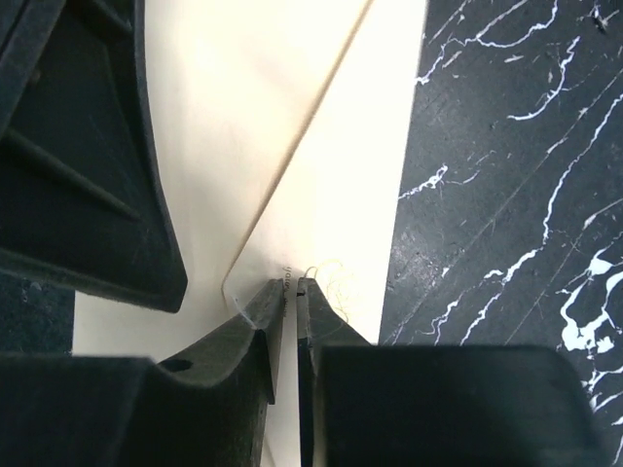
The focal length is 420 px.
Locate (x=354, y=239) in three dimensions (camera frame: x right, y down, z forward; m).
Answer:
(0.016, 0.002, 0.155)

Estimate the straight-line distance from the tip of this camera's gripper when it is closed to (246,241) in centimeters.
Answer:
2.2

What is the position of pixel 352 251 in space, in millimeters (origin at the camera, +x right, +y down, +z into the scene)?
(15, 7, 155)

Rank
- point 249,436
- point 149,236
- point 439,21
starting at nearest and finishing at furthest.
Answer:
point 249,436 < point 149,236 < point 439,21

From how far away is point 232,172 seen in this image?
0.15m

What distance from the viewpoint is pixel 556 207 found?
16.5 cm

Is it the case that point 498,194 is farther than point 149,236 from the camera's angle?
Yes

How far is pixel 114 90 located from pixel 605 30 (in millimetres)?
175

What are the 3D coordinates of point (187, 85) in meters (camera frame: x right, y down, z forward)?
(-0.042, -0.050, 0.141)

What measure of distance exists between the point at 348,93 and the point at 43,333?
5.35 inches

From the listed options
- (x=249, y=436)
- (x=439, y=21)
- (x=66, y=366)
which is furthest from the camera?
(x=439, y=21)

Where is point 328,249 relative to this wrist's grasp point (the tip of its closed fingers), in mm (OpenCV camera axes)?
(15, -13, 4)

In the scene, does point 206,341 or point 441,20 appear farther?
point 441,20

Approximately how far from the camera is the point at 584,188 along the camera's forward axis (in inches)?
6.52

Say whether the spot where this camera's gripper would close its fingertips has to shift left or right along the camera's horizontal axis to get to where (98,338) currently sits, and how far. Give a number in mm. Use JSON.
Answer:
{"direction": "left", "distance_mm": 66}

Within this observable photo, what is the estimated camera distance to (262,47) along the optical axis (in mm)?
144

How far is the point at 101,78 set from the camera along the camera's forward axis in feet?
0.34

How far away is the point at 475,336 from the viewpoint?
6.56 inches

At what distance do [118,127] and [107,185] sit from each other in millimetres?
16

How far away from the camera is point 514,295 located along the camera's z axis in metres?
0.17

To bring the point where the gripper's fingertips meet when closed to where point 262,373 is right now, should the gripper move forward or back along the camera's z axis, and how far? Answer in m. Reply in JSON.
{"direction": "back", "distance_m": 0.039}

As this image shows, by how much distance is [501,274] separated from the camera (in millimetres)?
165

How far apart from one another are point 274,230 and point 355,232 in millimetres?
30

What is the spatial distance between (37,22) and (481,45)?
0.458 ft

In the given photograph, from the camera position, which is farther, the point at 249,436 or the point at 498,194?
the point at 498,194

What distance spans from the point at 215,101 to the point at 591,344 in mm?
177

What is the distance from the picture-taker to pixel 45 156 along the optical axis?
0.278 feet
